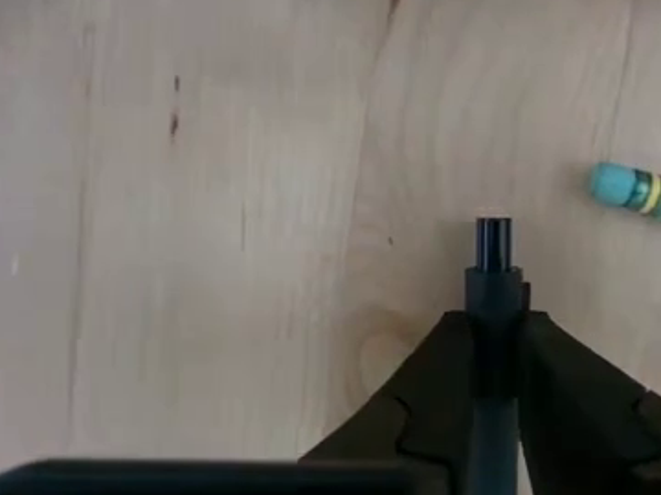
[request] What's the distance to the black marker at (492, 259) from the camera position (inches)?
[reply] Roughly 3.9 in from the viewpoint.
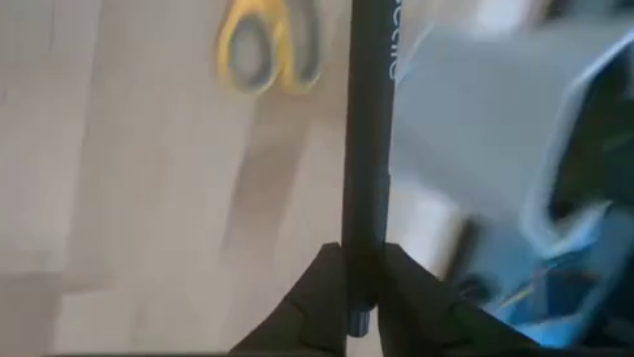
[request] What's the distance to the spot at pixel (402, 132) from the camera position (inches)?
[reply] Roughly 12.0 in from the viewpoint.
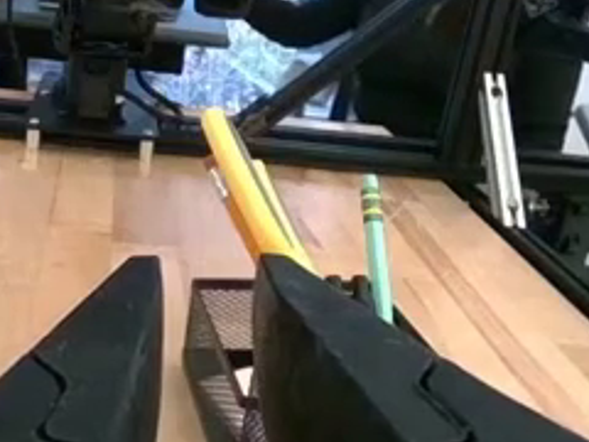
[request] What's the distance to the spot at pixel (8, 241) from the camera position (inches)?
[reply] Roughly 21.1 in from the viewpoint.
